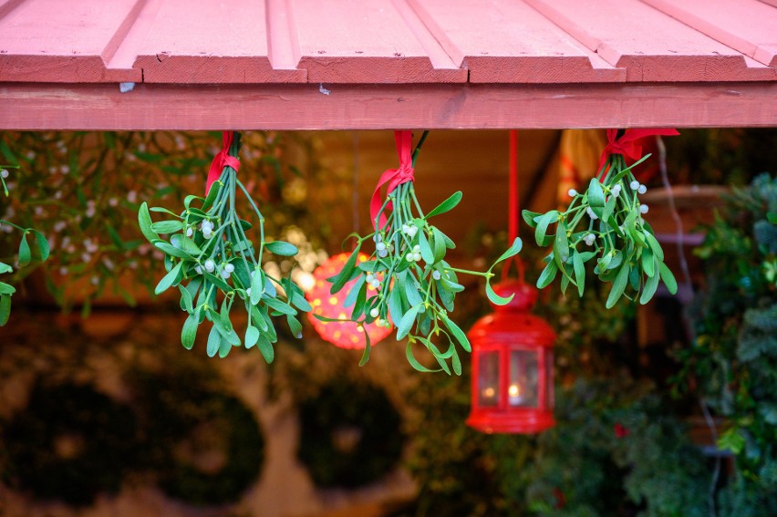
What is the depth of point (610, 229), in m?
1.622
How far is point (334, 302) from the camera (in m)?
2.455
